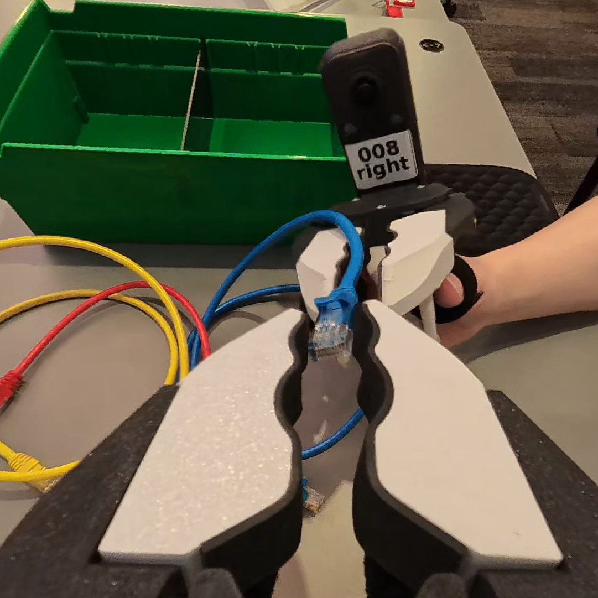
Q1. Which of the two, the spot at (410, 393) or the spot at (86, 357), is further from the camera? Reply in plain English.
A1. The spot at (86, 357) is further away.

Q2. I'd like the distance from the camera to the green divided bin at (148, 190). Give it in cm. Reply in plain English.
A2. Its depth is about 35.2 centimeters.

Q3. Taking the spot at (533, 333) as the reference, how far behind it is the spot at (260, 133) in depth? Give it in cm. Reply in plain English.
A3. The gap is 14.2 centimeters.

